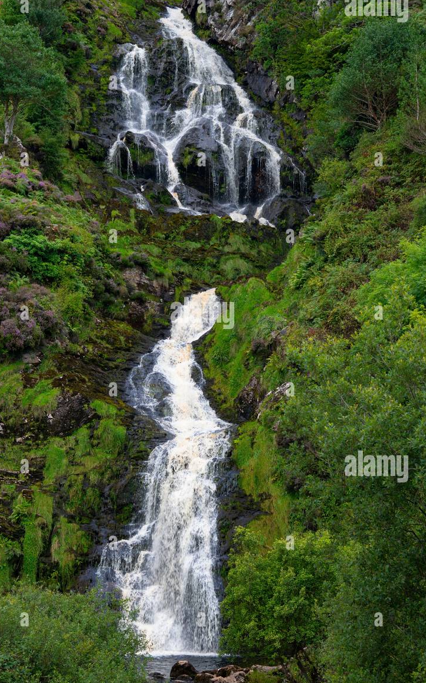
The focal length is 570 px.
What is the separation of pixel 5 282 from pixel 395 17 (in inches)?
998

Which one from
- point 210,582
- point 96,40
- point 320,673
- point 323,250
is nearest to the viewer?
point 320,673

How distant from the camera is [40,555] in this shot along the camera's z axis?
2015 cm

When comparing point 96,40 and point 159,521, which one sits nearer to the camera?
point 159,521

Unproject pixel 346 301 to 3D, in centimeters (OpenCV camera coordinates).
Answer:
(487, -148, 2114)

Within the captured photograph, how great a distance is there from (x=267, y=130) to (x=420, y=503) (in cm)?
4754

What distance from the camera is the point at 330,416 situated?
9.98m

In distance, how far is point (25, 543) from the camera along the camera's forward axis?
20124 mm

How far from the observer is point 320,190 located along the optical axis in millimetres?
31213

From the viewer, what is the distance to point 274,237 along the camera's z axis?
43.5 metres

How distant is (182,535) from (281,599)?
8.88 m

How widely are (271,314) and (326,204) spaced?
20.2 ft

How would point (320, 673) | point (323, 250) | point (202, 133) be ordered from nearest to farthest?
point (320, 673)
point (323, 250)
point (202, 133)

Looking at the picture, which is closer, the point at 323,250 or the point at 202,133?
the point at 323,250

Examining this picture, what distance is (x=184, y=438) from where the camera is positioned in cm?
2461

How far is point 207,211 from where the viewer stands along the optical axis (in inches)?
1785

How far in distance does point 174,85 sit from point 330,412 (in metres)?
54.0

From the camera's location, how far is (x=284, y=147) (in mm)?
49321

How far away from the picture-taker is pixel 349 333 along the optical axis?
19714 millimetres

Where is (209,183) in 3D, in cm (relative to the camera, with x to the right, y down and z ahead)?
(-27, -1291, 4677)

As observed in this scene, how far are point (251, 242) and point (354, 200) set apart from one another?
55.0ft

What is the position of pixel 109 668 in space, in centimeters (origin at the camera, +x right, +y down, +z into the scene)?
(-190, 600, 1050)

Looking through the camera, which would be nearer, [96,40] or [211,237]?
[211,237]
